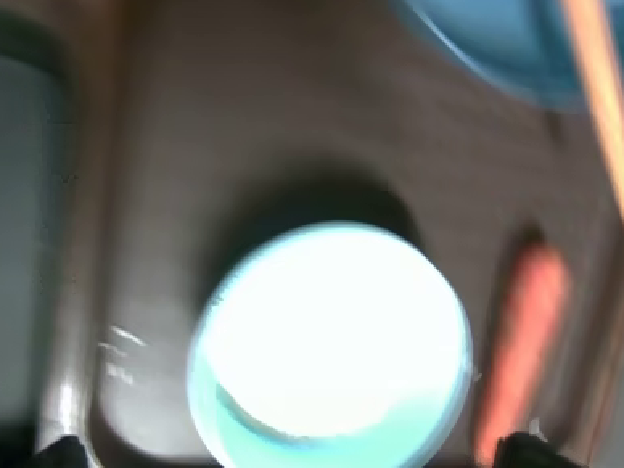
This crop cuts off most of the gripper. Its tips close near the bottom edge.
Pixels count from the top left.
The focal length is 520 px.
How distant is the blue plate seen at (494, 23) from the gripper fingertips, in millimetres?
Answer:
243 millimetres.
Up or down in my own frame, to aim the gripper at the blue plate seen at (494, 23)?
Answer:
Up.
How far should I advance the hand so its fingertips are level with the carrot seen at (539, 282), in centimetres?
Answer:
17.2 centimetres.
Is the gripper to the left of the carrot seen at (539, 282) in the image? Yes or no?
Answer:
Yes.
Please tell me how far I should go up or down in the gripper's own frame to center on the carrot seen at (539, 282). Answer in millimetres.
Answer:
Down 50 millimetres.
